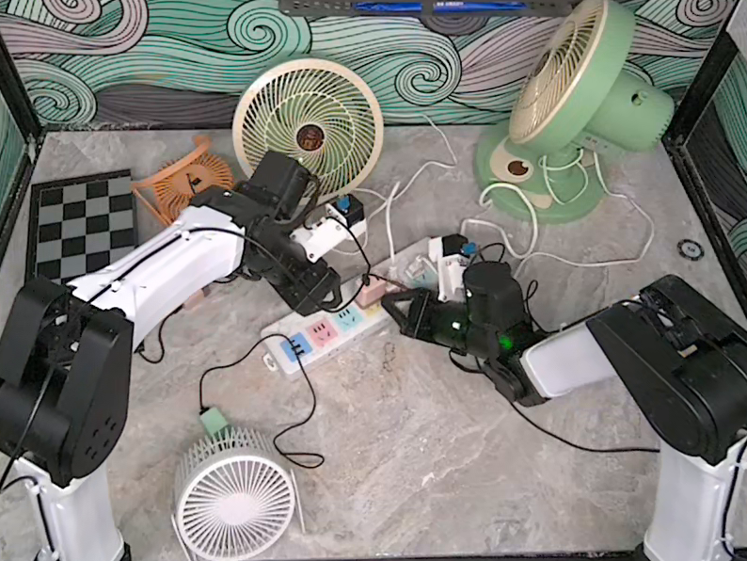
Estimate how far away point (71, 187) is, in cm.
109.5
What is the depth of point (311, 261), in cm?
81.7
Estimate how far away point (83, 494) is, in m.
0.557
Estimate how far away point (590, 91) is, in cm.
87.1
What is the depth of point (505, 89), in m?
1.216
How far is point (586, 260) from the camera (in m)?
1.052
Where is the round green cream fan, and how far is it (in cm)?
(326, 118), 103.4 cm
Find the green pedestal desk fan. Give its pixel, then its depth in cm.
(583, 94), 87.8 cm
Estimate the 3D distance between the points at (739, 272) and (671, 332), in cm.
62.1
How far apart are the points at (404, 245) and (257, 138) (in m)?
0.275
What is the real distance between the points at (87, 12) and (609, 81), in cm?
78.9
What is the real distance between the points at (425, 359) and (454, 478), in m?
0.158
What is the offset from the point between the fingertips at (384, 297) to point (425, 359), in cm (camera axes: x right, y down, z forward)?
5.5, 8.0, -2.4
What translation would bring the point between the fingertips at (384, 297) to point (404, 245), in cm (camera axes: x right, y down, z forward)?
3.6, -6.8, 7.1
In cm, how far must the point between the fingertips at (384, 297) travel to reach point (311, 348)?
12.6
